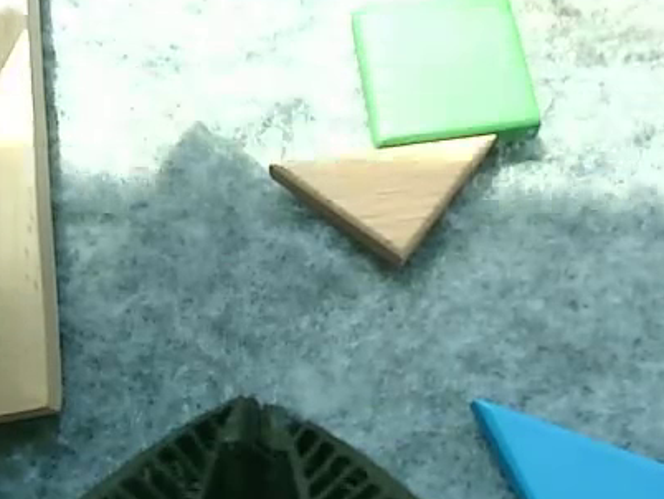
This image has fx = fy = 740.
**Estimate depth: the green square at pixel [445, 66].**
In this image, the depth of the green square at pixel [445, 66] is roughly 16.5 cm.

**Distance of the plain wooden triangle at pixel [395, 199] from the lens?**
From where the picture was taken, the plain wooden triangle at pixel [395, 199] is about 15.5 cm away.

**Tell me the distance from the viewpoint to the blue triangle at pixel [593, 486].**
The depth of the blue triangle at pixel [593, 486] is 13.8 cm.

**Please report the distance between the lens and the tray at pixel [32, 213].**
The tray at pixel [32, 213] lies at roughly 15.6 cm from the camera.

